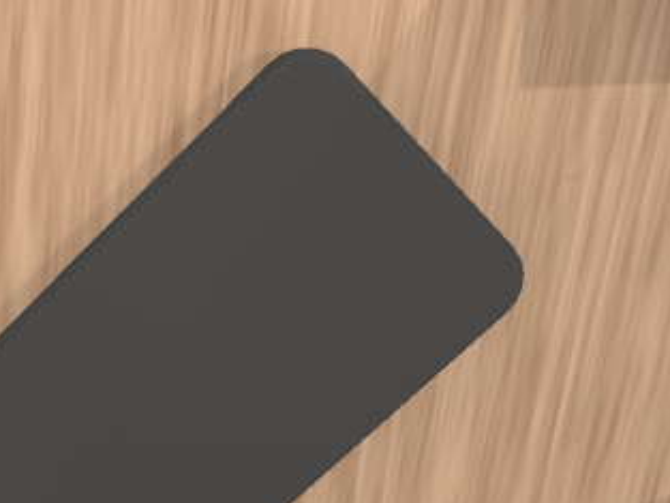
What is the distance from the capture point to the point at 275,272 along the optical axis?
21.3 centimetres

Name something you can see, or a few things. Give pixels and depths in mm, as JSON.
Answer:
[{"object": "phone", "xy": [191, 369], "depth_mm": 214}]

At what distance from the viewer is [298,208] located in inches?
8.30

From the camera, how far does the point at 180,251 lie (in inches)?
8.21

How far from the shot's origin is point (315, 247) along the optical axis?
0.213 metres

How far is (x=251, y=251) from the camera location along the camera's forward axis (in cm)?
21.1

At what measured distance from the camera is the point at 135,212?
20.6 centimetres

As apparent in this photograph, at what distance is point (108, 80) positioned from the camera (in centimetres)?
20.7

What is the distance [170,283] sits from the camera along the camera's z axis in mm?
210
